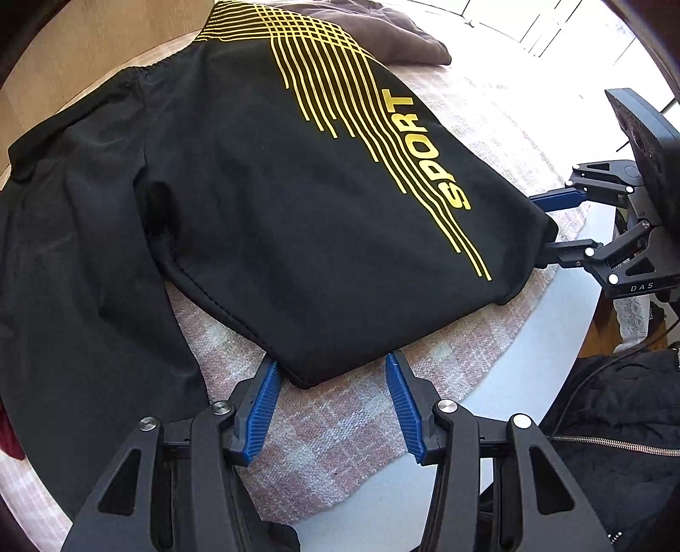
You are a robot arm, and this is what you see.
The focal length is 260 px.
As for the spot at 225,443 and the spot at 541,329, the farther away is the spot at 541,329.
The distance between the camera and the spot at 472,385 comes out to 5 inches.
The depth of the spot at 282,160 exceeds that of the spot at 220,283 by 1 inch.
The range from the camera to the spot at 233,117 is 6 inches.
